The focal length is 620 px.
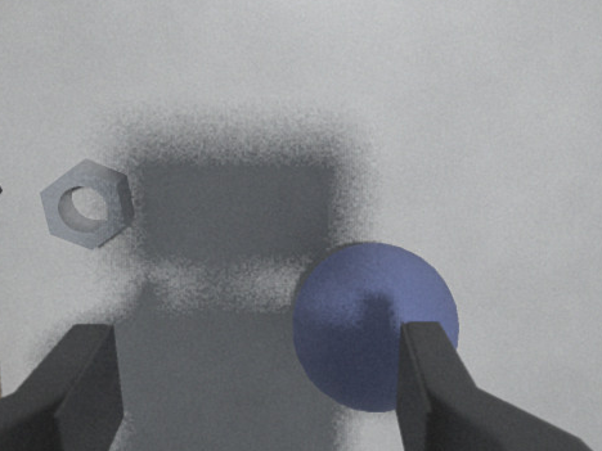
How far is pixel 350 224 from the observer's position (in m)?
0.23

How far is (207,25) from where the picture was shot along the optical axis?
0.21m

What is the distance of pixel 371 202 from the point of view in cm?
22.7

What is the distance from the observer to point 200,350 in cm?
24.7

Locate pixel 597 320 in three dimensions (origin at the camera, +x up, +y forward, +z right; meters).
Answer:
(-0.038, 0.244, 0.119)

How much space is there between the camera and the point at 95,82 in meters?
0.21

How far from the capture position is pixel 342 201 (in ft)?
0.74

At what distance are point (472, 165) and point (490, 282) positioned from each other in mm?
48

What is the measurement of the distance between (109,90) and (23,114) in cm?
3.1

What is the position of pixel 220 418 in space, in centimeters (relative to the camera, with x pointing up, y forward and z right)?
(-7.9, 25.7, -3.3)

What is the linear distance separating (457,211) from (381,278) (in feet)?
0.18

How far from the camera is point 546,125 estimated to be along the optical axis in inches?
8.59

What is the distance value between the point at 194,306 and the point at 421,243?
9.0 centimetres

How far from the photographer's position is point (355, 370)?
0.19m
